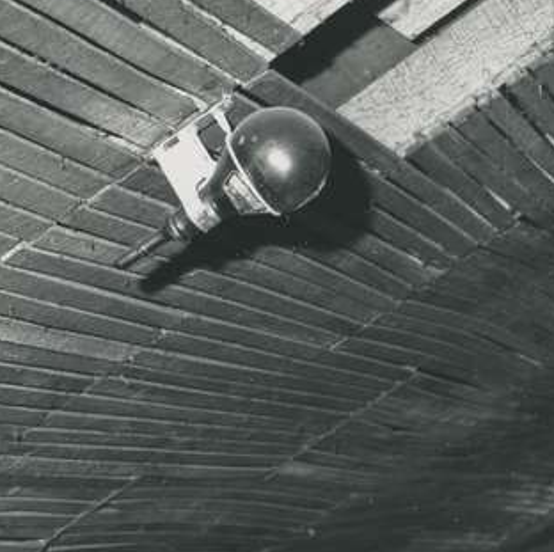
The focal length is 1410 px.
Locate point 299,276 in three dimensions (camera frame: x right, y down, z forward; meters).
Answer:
(0.04, 0.00, 2.62)

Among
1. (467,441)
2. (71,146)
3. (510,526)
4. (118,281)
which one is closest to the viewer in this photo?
(71,146)

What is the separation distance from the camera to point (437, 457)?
439cm

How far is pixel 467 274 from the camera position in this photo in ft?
9.91

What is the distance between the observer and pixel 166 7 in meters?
1.73

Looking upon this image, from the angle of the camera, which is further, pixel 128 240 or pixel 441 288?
pixel 441 288

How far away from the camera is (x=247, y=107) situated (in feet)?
6.52

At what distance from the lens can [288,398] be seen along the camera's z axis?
3.20m

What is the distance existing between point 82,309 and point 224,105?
1.72 feet

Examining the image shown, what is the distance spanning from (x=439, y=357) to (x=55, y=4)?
1.98 meters

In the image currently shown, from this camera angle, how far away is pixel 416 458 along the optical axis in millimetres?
4254

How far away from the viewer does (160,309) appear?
2.44 metres

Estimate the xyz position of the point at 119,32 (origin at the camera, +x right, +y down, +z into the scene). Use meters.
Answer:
(-0.19, -0.30, 1.72)

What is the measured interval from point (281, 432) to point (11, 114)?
69.4 inches

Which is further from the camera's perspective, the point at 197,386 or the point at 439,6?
the point at 197,386

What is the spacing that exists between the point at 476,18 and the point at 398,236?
1.47ft

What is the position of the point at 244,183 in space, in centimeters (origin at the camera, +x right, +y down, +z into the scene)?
(-4, -12, 185)

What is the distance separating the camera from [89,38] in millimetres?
1710

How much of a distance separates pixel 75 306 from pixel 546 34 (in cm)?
96

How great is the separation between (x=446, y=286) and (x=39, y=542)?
1.13m

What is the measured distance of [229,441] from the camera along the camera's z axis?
3274mm

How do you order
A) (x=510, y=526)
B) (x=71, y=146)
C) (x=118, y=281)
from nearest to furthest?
(x=71, y=146) < (x=118, y=281) < (x=510, y=526)

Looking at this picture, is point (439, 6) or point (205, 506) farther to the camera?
point (205, 506)
